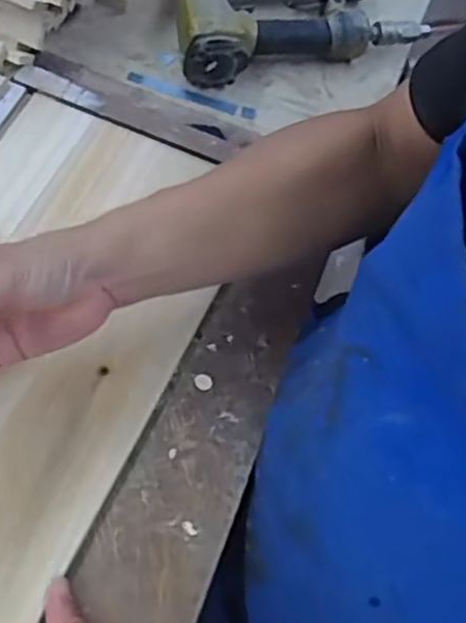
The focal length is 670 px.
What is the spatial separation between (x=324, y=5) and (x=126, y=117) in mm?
275

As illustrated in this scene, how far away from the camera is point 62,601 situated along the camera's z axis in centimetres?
41.2

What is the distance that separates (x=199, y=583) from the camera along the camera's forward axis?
1.469ft

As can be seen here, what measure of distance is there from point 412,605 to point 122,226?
24.6 cm

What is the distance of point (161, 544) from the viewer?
1.486 feet

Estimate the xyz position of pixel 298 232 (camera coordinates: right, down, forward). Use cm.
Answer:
(4.3, -5.5, 46.7)

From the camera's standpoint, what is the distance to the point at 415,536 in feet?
1.087

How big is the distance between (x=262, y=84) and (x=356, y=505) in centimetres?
44.7

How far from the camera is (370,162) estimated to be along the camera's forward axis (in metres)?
0.473

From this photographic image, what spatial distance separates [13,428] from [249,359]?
17.9 centimetres

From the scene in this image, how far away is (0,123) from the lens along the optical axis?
0.564m

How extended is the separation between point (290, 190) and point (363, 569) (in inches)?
8.83

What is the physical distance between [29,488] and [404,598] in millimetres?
232

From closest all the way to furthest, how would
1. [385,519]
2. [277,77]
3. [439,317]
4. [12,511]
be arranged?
[439,317] → [385,519] → [12,511] → [277,77]

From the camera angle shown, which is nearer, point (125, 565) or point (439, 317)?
point (439, 317)

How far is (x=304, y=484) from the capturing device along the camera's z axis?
1.355ft

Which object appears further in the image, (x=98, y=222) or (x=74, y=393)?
(x=74, y=393)

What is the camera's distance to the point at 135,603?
0.438 meters

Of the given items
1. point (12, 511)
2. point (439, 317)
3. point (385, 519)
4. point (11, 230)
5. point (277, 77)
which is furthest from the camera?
point (277, 77)

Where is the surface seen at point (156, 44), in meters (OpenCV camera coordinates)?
(-0.078, -0.282, 0.671)

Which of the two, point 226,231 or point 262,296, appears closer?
point 226,231

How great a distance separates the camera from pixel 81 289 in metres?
0.406

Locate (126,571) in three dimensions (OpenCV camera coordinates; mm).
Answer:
(-69, 158, 443)
